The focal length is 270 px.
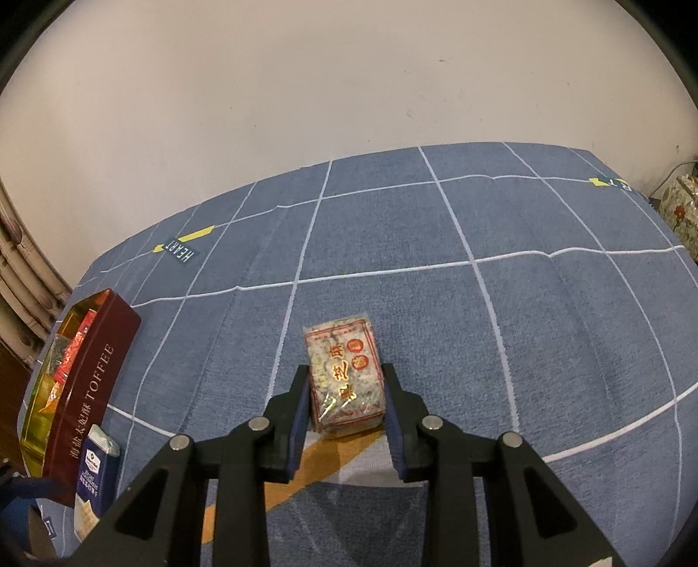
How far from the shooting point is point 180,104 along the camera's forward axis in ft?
0.90

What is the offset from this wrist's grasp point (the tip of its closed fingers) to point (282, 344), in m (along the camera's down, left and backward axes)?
(-0.010, 0.038, -0.031)

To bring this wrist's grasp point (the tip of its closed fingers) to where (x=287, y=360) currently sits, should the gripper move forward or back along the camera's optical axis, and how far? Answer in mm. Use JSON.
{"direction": "forward", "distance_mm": 23}

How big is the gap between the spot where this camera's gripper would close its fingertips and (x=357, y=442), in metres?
0.03

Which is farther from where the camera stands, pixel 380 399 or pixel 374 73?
pixel 374 73

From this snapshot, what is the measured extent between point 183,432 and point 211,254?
0.639 feet

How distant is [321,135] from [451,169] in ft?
0.61

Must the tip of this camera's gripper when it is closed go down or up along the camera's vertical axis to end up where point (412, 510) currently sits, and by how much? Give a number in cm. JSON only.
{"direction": "down", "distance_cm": 5.0}

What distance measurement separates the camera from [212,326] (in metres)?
0.19

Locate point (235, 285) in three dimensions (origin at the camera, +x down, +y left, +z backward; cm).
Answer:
(-1.4, 9.1, -21.5)

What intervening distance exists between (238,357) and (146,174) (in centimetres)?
46.5

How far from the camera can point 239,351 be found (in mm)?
166

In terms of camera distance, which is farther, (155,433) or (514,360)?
(155,433)

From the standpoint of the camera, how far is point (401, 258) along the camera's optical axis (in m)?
0.18

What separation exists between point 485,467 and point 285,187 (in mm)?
356

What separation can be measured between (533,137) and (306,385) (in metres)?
0.43

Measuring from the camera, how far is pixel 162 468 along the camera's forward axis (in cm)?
5.2

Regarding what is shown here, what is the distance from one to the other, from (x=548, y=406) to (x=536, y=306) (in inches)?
2.35

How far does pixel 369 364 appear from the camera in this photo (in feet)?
0.36

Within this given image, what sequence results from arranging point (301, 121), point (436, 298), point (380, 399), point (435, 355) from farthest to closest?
point (301, 121), point (436, 298), point (435, 355), point (380, 399)

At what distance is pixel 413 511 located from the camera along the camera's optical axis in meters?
0.08

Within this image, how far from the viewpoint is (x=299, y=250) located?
0.727 ft

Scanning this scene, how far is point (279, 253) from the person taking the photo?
0.744 ft

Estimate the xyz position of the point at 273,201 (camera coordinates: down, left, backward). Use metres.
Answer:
(-0.124, 0.087, -0.309)

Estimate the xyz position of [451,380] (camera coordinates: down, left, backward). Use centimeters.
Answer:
(3.8, -5.2, -11.8)

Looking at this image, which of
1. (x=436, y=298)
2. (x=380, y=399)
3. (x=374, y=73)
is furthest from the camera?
(x=374, y=73)
